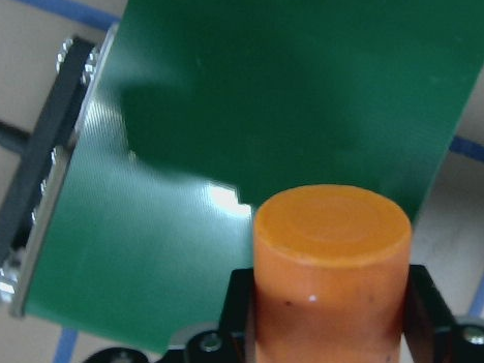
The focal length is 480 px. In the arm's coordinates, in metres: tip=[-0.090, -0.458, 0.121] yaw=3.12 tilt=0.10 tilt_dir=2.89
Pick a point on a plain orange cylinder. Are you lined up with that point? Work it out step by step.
Plain orange cylinder: pixel (331, 242)
Spot straight below the gripper: (306, 236)
Offset right in the image ≈ -0.003 m
Offset up in the image ≈ 0.029 m
Image right, in the arm's axes = (cos(yaw), sin(yaw)) = (cos(3.12), sin(3.12)) = (-1.000, 0.022)
Image up, in the arm's axes = (-sin(yaw), cos(yaw)) = (-0.022, -1.000)
Move = offset right × image right + offset up × image up = -0.003 × (-1.000, 0.022) + 0.029 × (-0.022, -1.000) = (0.002, -0.029) m
Target = tip + move = (-0.090, -0.458) + (0.002, -0.029) = (-0.088, -0.487) m
Distance to move = √(0.002² + (-0.029)²) = 0.029 m
Lined up (within 0.02 m)? 0.029 ≥ 0.02, so no
